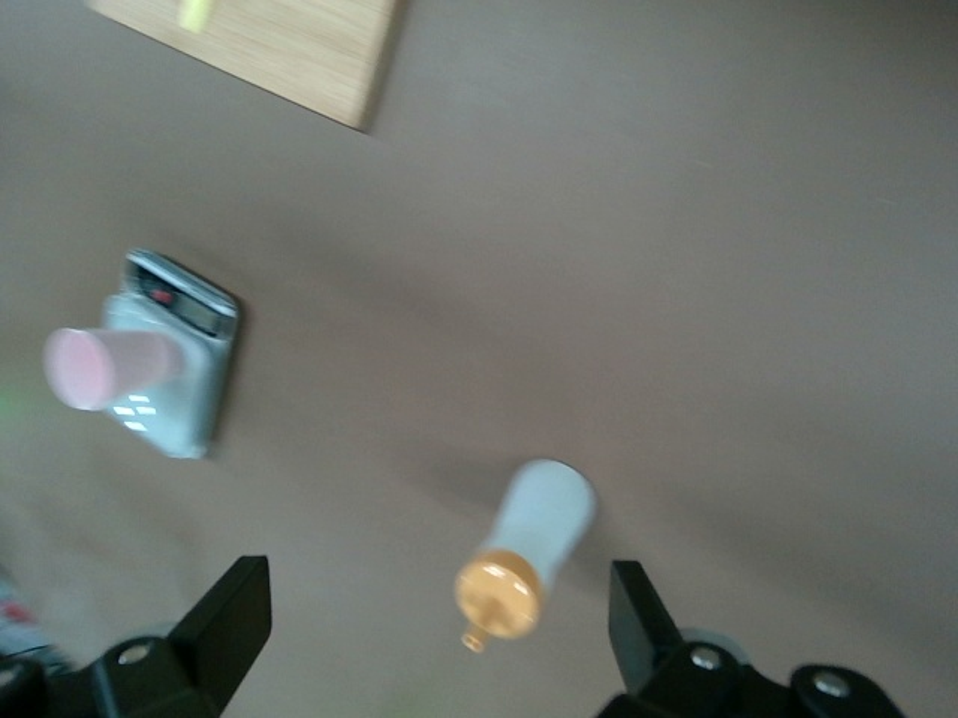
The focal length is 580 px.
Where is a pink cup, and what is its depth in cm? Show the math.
Position in the image: (95, 365)
Edges: (113, 329), (113, 400)
Span in pixels = 400 - 329 = 71 px
Real span ≈ 6.7 cm
Distance from the camera = focal length * real span / span in pixels = 580 * 6.7 / 71 = 54.7 cm
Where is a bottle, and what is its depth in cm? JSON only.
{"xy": [547, 509], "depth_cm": 45.5}
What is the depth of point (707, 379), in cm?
44.1
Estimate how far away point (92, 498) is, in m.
0.767
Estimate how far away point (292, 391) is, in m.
0.599
